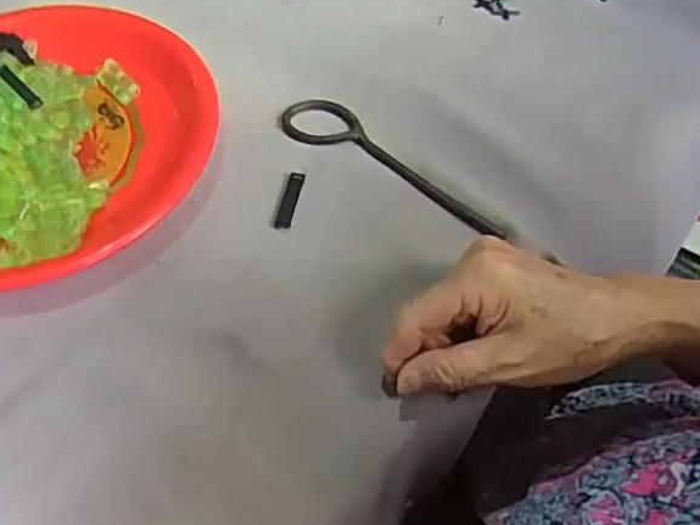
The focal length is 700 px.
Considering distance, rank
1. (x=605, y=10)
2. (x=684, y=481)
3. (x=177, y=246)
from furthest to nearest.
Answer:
(x=605, y=10) → (x=177, y=246) → (x=684, y=481)

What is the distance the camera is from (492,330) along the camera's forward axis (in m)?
0.346

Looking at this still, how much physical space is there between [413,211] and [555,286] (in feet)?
0.440

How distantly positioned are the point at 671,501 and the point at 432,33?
0.384 meters

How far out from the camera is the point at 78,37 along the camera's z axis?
52.3 centimetres

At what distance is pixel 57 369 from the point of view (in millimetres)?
383

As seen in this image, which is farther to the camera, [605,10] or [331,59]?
[605,10]

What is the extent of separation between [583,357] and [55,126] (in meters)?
0.367

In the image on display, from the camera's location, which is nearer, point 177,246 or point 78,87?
point 177,246

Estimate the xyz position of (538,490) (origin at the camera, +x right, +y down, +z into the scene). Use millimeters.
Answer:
(106, 129, 404)

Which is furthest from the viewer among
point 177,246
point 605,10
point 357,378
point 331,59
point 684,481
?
point 605,10

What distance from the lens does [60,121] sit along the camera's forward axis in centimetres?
47.5

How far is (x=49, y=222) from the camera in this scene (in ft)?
1.345

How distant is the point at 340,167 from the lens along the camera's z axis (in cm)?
48.0

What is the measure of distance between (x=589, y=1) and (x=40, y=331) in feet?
1.641

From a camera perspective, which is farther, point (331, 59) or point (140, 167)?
point (331, 59)

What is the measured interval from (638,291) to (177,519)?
254mm

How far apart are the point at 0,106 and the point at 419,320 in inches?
12.84

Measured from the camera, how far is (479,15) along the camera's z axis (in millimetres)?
582

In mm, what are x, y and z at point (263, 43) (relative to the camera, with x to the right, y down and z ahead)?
(-68, -172, 550)

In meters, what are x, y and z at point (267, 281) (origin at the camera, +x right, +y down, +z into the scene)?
(-0.051, 0.012, 0.422)

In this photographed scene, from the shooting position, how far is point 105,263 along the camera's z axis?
16.57 inches

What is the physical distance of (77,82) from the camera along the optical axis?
508 millimetres
